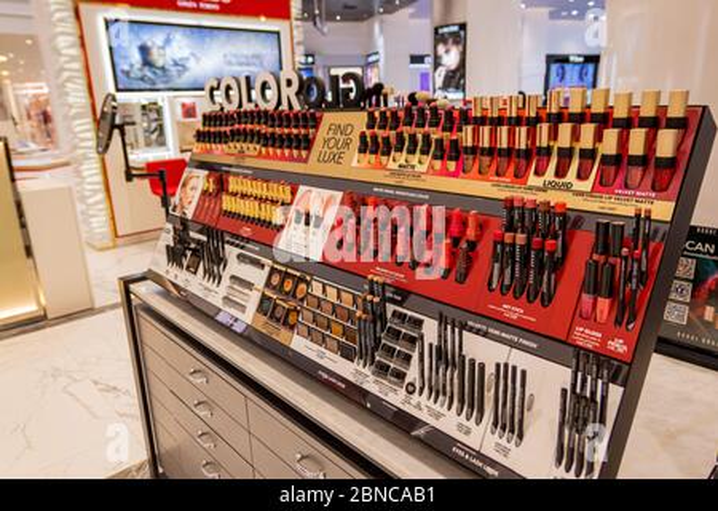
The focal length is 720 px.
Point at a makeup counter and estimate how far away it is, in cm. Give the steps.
Location: (426, 277)
Opposite edges: (130, 320), (685, 233)
Apparent span = sqrt((685 - 130)**2 + (320 - 233)**2) = 562 px
Physical span ~ 115.0 cm
Distance = focal length * physical span / apparent span = 720 * 115.0 / 562 = 147.3 cm
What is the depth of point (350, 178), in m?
1.84
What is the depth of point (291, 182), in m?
2.04
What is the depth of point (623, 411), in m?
1.19
